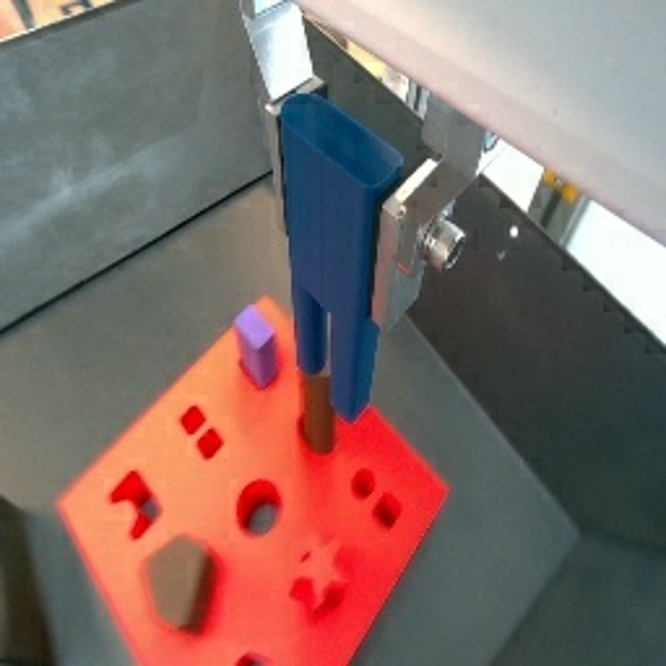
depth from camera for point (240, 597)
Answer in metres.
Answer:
About 0.301 m.
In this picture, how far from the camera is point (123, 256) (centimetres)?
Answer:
About 50.5 cm.
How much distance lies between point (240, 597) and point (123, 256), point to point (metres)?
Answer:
About 0.354 m.
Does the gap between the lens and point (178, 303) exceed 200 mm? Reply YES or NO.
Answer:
YES.
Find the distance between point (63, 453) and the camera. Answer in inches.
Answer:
About 15.7 in.
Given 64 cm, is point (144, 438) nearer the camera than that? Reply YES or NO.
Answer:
YES.
